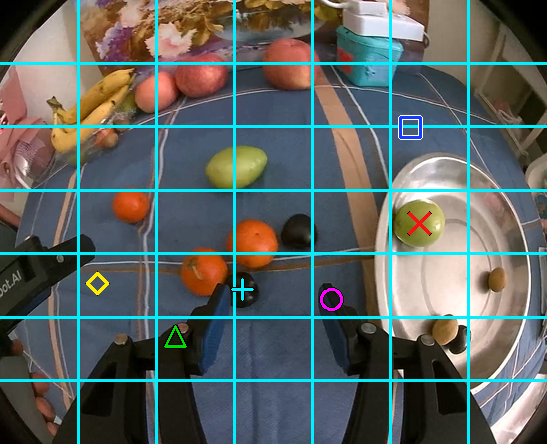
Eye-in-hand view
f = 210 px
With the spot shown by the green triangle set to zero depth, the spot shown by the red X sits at 61 millimeters.
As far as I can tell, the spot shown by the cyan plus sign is 143 millimeters from the camera.
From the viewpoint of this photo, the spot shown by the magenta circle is 93 millimeters away.
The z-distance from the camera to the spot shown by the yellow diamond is 174 millimeters.
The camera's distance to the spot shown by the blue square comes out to 188 millimeters.
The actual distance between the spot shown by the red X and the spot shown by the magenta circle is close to 97 millimeters.
